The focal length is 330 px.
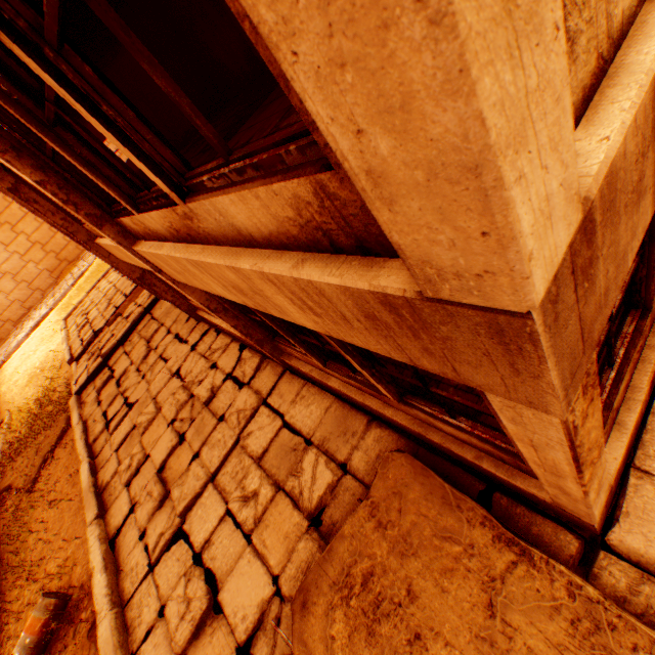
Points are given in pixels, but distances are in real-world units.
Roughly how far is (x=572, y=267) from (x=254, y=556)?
5.41m

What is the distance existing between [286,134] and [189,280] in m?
3.26

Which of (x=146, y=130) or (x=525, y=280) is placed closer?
(x=525, y=280)

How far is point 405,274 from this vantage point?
1.08 meters

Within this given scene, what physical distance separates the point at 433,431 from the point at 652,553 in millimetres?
1953

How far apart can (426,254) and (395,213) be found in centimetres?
14

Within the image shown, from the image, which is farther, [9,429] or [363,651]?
[9,429]

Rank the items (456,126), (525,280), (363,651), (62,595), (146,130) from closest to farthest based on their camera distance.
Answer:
(456,126), (525,280), (146,130), (363,651), (62,595)

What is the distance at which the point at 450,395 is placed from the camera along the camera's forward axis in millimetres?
2674

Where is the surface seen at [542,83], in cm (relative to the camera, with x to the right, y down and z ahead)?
(37, -42, 56)

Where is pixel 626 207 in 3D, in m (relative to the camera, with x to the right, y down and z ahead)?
(1.01, -0.41, 1.10)

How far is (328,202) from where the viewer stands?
1.09 m

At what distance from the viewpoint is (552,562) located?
105 inches

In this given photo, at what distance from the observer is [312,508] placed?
457 cm

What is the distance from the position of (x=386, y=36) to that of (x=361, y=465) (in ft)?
15.5

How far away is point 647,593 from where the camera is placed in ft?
8.65

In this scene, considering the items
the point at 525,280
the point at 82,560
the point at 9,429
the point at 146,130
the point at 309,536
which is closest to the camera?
the point at 525,280

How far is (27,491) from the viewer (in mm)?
11203

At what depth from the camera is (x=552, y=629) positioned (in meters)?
2.44

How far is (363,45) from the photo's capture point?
0.46m

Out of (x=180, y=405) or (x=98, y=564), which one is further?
(x=180, y=405)

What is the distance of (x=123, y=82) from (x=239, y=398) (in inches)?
496

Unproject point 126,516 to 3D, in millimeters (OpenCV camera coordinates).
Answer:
(-4277, 4016, 6965)
